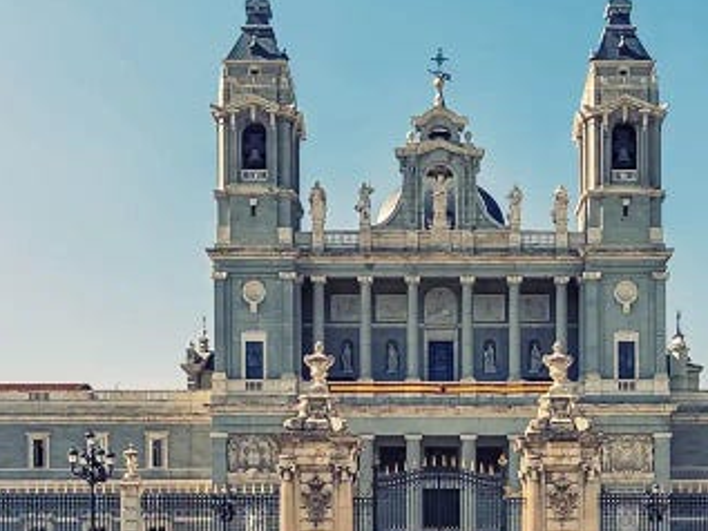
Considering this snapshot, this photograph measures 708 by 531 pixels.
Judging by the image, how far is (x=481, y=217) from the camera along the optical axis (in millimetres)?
68494

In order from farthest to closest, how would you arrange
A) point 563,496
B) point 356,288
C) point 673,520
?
point 356,288
point 673,520
point 563,496

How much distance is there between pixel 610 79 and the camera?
67364 millimetres

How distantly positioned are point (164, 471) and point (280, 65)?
21.6 metres

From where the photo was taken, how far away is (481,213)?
6895 centimetres

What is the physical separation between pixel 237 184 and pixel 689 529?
91.5 ft

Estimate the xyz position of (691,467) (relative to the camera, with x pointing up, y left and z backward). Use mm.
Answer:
(-9901, -16581, -62260)

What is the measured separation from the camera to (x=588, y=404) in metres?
61.4

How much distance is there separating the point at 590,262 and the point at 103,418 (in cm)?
2542

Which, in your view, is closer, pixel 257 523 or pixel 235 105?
pixel 257 523

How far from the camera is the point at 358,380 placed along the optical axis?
2662 inches

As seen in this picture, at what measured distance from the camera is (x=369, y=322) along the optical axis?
222 ft

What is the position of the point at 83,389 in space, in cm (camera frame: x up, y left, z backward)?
(-674, 1457, -7088)

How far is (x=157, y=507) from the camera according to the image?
3458cm

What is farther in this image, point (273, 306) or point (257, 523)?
point (273, 306)

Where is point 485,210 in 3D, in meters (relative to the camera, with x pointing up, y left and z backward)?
(2.96, -7.18, -70.45)

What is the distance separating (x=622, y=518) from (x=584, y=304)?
45.0ft

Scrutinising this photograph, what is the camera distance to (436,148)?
226ft

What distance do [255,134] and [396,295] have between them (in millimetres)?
11265

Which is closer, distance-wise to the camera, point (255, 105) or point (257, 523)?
point (257, 523)

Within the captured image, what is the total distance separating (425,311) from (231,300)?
10.7m

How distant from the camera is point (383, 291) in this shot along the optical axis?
6978cm

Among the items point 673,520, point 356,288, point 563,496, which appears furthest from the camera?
point 356,288
